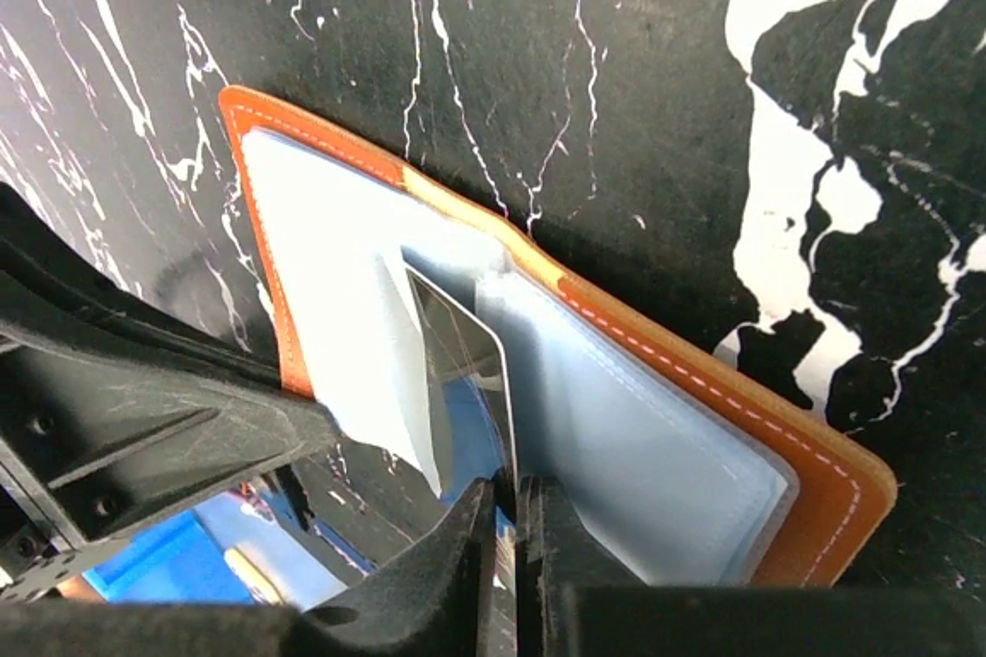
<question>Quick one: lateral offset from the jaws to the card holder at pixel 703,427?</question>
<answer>3.1 cm right</answer>
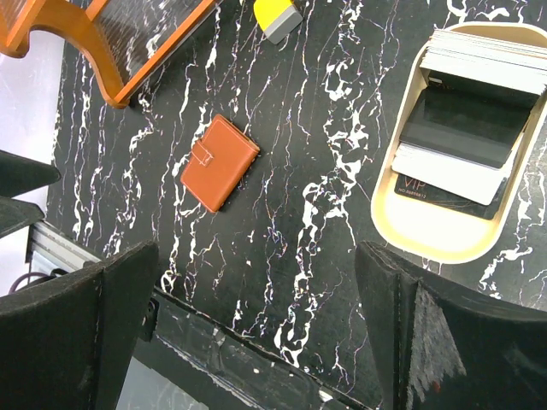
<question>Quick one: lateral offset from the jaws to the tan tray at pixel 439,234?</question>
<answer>16.4 cm right</answer>
